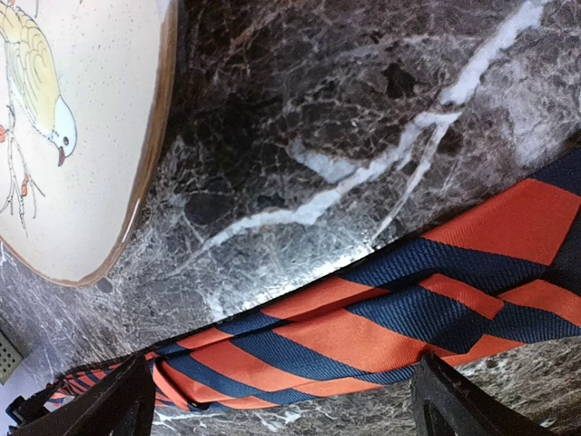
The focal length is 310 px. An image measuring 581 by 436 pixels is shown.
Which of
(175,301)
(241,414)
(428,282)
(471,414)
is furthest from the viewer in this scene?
(241,414)

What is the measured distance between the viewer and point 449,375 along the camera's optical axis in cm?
7.4

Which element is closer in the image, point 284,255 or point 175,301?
point 284,255

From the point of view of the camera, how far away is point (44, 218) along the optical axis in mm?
124

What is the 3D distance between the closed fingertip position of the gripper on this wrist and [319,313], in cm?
2.6

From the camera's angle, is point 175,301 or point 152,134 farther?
point 175,301

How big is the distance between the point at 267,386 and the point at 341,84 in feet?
0.420

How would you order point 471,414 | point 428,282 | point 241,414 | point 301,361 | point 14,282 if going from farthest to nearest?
point 14,282, point 241,414, point 301,361, point 428,282, point 471,414

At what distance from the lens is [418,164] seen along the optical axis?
0.251 feet

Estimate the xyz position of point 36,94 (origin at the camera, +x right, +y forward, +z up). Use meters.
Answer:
(-0.100, 0.092, 0.051)

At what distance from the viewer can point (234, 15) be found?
72mm

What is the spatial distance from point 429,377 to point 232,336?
8.4 centimetres

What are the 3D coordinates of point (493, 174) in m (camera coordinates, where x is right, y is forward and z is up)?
(0.057, 0.070, 0.012)

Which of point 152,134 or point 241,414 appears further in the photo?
point 241,414

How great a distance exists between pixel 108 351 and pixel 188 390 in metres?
0.094

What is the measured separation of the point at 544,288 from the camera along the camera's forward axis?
0.071m

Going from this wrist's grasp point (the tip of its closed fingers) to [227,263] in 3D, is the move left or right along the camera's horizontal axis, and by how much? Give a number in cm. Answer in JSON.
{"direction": "left", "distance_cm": 2.1}

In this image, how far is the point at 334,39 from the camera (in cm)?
6.8

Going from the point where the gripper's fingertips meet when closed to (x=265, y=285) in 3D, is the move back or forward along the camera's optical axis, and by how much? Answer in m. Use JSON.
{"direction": "forward", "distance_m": 0.019}

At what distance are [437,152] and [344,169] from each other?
1.02 inches

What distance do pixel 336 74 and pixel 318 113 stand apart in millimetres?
12

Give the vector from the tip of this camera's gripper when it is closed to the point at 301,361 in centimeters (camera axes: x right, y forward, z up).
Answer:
(0.7, 2.1, -0.5)

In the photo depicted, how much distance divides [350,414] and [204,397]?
0.083 m

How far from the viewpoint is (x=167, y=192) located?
0.350 ft

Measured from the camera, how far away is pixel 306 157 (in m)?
0.085

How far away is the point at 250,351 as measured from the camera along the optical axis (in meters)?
0.126

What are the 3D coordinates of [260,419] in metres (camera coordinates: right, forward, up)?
(-0.014, 0.174, -0.131)
